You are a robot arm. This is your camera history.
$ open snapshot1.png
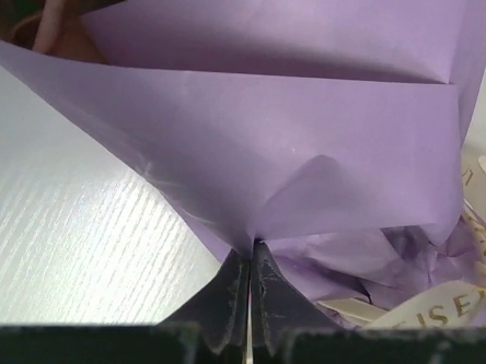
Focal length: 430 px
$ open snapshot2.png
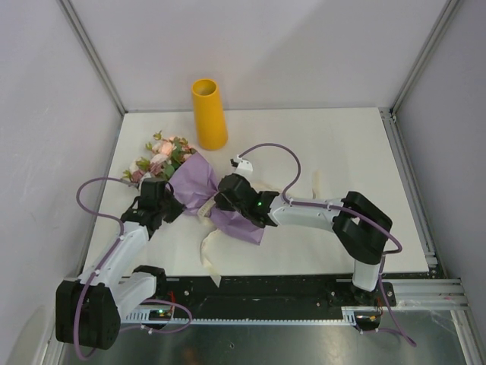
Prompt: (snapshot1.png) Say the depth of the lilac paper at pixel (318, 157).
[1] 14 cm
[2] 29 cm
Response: [1]

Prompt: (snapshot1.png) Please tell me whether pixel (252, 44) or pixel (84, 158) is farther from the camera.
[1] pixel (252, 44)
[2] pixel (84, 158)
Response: [2]

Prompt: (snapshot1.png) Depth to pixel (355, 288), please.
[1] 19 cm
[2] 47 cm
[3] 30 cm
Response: [1]

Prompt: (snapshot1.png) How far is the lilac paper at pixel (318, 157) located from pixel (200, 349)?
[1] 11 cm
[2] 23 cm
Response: [1]

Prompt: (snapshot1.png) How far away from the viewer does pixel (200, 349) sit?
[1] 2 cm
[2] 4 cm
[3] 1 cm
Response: [2]

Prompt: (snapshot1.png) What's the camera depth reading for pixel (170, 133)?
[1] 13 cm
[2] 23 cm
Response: [1]

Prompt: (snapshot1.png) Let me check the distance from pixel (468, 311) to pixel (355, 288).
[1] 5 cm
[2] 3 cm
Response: [1]

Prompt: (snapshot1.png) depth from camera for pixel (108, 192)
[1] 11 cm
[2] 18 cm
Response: [2]

